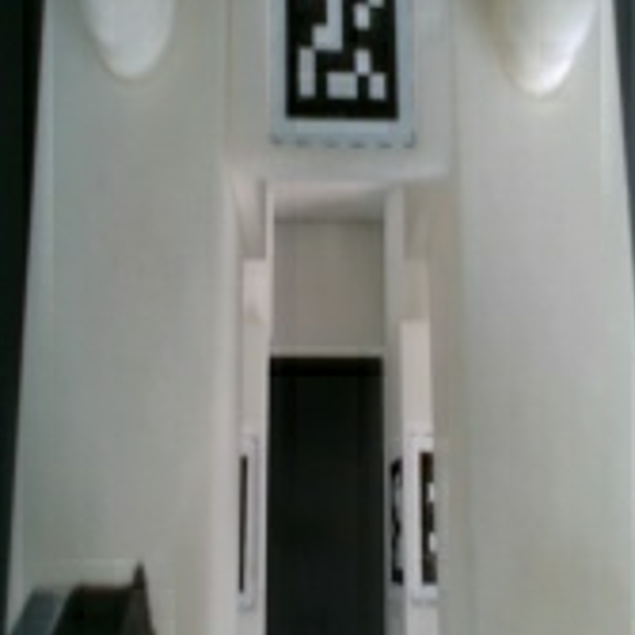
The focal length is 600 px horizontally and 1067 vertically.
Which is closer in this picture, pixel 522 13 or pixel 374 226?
pixel 522 13

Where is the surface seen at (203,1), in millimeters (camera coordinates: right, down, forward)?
(-20, -31, 108)

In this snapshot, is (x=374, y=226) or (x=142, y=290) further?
(x=374, y=226)

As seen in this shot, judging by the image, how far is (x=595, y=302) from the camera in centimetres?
10.0

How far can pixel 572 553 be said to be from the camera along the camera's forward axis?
97 mm

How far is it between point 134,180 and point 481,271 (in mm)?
61

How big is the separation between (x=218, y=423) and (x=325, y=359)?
118 millimetres

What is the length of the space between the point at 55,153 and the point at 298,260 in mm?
105

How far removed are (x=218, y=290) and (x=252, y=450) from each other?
70 millimetres

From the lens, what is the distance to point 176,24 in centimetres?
10.8

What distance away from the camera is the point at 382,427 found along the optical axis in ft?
0.738

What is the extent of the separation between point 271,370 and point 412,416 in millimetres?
67

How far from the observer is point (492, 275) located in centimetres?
10.3

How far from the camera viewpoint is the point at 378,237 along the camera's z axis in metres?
0.207

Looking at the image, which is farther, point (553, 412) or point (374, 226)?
point (374, 226)

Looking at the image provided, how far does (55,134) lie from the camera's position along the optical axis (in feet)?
0.350

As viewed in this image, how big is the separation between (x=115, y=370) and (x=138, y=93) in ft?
0.090

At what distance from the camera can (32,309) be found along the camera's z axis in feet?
0.341

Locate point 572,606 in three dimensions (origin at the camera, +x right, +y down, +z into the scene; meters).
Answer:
(0.042, 0.027, 0.096)

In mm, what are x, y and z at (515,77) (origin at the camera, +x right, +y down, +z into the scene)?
(35, -24, 105)

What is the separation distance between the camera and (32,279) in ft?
0.343
